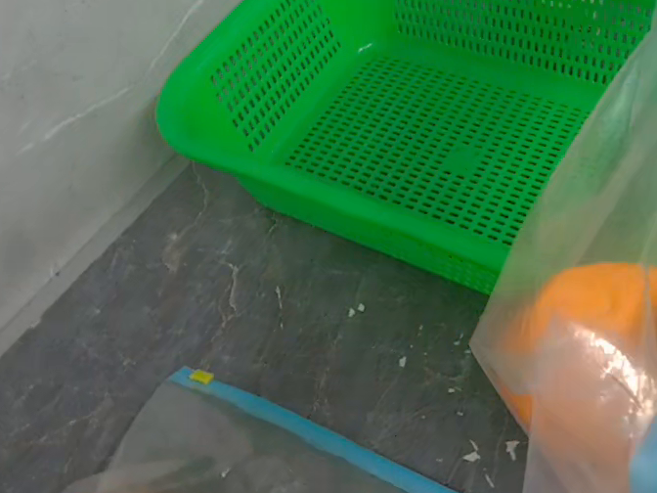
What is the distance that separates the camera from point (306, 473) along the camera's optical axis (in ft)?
1.31

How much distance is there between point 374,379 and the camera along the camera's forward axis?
0.43 metres

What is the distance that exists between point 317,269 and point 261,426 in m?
0.12

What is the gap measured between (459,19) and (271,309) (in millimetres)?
283

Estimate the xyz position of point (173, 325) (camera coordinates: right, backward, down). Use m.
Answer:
(-0.104, -0.503, 0.052)

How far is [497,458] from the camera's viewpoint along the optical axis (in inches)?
14.86

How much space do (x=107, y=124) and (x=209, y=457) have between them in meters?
0.28

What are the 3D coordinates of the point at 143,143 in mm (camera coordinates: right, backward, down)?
(-150, -610, -83)

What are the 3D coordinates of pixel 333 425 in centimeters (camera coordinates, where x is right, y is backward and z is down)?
(0.7, -42.2, 10.5)

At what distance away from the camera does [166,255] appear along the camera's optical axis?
1.782ft

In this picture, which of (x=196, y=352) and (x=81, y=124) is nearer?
(x=196, y=352)

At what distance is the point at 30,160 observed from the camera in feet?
1.78

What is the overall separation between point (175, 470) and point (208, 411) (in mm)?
42

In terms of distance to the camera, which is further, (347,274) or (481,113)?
(481,113)

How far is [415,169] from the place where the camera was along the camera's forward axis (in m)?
0.52

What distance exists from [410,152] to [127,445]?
11.09 inches

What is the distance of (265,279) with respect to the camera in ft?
1.65

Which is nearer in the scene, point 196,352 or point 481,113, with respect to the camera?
point 196,352

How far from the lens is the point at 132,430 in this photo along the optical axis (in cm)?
44.1

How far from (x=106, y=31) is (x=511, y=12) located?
31.8cm

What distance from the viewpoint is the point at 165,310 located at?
0.51m
